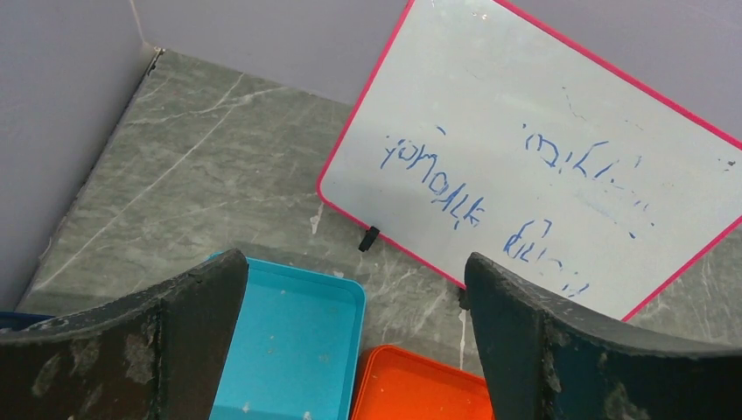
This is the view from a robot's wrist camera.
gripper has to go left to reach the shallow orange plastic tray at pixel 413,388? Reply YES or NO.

NO

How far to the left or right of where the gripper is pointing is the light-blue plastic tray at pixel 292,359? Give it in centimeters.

8.4 cm left

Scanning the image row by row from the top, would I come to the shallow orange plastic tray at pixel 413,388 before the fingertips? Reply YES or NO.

NO

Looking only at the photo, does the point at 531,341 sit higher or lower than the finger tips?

lower

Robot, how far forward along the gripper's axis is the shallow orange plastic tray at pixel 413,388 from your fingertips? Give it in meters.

about 0.042 m

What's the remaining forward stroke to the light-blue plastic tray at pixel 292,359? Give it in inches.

about 2.5 in

